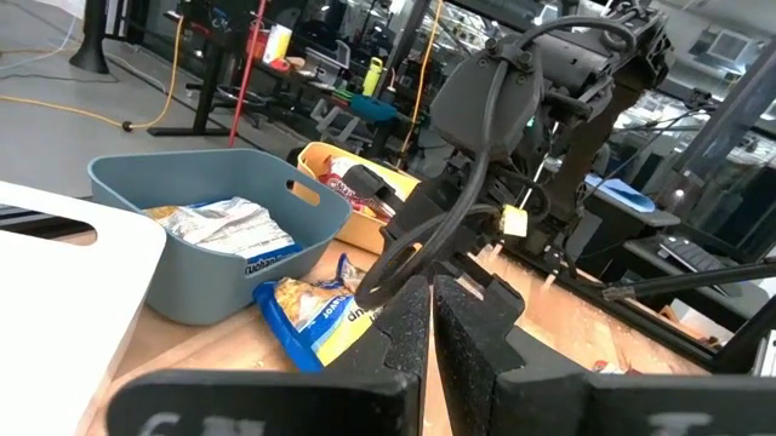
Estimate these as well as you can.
Query: How far away is the silvery-blue packet @ (228, 227) from the hand's fingertips?
A) 30 cm B) 16 cm
Result: A
